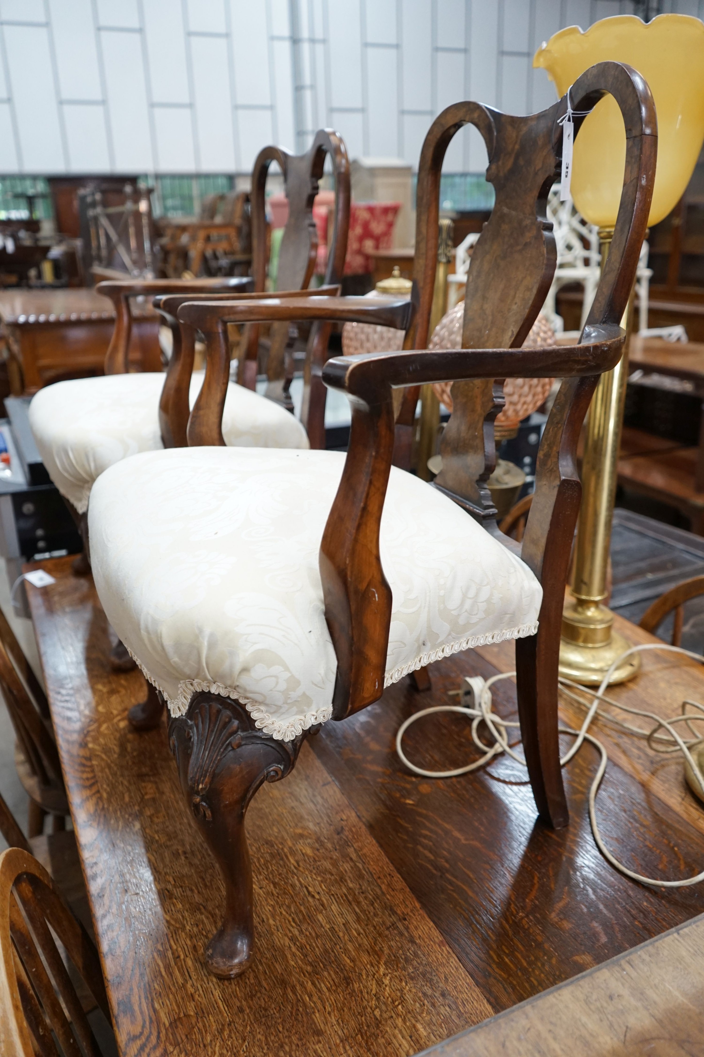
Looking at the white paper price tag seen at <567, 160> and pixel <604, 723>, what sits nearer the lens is the white paper price tag seen at <567, 160>.
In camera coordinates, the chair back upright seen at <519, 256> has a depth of 123.0 cm.
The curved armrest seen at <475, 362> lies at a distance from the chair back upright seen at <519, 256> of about 29.8 cm.
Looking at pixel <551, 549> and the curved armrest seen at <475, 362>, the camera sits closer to the curved armrest seen at <475, 362>.
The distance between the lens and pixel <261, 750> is 98.5 cm.
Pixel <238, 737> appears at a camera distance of 97.8 cm.
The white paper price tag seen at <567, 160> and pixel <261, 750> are 67.6 cm apart.
